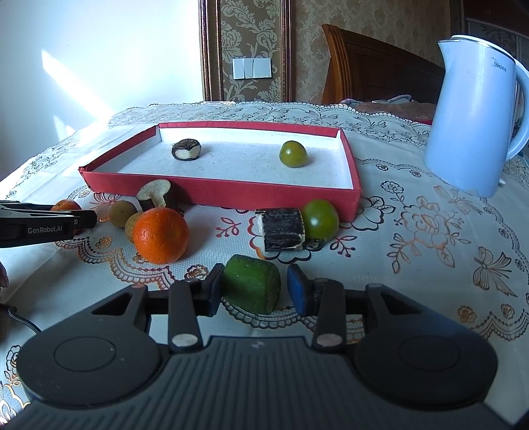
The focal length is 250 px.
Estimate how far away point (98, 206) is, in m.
0.249
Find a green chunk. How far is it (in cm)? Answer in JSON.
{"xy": [252, 287], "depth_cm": 12.3}
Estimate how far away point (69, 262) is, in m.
0.174
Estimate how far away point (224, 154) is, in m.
0.345
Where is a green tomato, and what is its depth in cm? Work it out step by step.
Pixel: (321, 220)
Edge pixels: (317, 199), (325, 243)
Span in the image = sqrt((325 - 317)^2 + (243 - 199)^2) = 45 px
True span: about 3.5 cm
Depth = focal length * true span / span in the image = 250 * 3.5 / 45 = 19.4 cm
